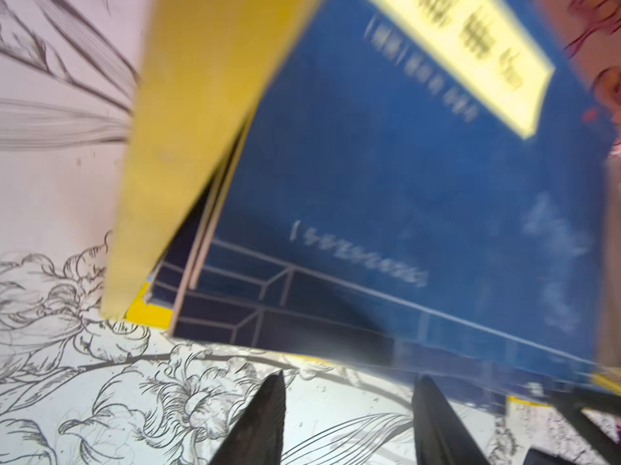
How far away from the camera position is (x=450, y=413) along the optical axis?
7.5 centimetres

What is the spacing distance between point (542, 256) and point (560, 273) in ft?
0.056

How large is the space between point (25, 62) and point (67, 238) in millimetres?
124

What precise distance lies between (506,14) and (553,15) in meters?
0.266

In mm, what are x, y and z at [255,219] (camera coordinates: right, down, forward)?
(-12, -3, 78)

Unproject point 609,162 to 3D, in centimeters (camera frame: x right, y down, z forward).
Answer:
(16.4, -3.6, 15.8)

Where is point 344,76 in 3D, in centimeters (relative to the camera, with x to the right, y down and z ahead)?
(1.0, -4.1, 8.8)

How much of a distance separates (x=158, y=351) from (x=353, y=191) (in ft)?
0.662

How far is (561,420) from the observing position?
45.6 cm

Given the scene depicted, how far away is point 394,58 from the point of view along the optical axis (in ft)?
0.314

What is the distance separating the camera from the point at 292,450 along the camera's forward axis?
0.261 metres

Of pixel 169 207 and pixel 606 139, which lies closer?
pixel 169 207

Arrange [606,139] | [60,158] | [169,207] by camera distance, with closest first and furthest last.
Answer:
[169,207] < [606,139] < [60,158]

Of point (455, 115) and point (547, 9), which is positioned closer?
point (455, 115)

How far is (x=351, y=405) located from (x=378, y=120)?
26.7 centimetres

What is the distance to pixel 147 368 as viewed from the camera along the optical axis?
231 millimetres

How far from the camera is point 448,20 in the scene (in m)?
0.102

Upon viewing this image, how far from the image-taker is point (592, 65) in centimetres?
30.6

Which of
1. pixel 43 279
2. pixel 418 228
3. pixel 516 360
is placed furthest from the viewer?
pixel 43 279

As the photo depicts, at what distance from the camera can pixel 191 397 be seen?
0.239 metres

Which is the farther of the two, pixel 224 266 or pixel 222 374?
pixel 222 374

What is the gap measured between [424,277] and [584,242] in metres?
0.110

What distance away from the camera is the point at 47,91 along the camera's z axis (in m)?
0.246
